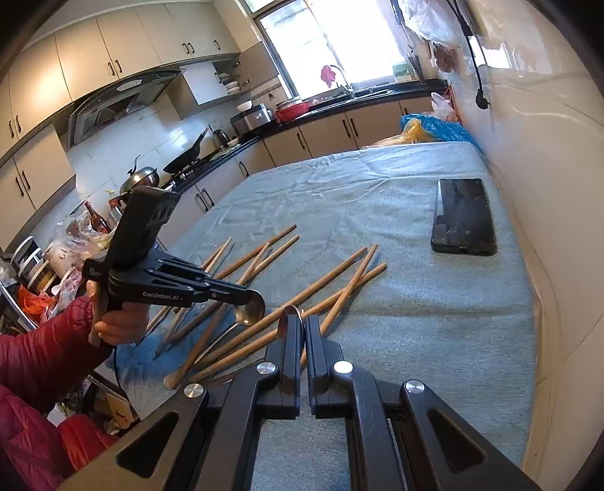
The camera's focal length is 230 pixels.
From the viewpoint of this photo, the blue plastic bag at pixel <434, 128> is 65.4 cm away.
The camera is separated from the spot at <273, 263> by 31.2 cm.
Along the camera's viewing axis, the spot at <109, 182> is 115.0 cm out.
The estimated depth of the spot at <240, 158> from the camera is 150.4 cm.
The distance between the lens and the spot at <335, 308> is 20.3 cm.
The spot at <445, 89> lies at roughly 82.6 cm from the camera.
